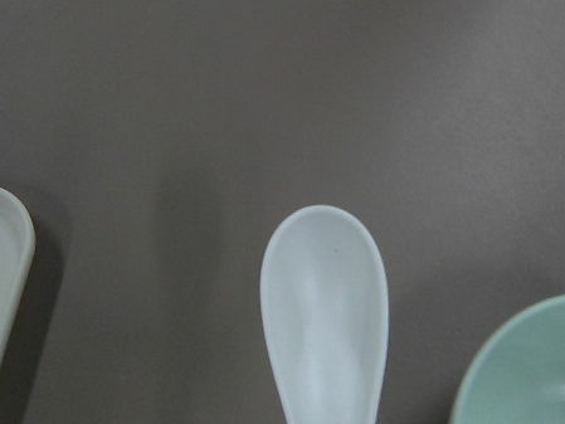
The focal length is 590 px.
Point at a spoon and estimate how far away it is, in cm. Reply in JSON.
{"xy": [324, 281], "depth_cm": 21.6}
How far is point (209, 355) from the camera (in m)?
0.28
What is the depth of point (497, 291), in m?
0.30
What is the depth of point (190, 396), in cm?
27.2
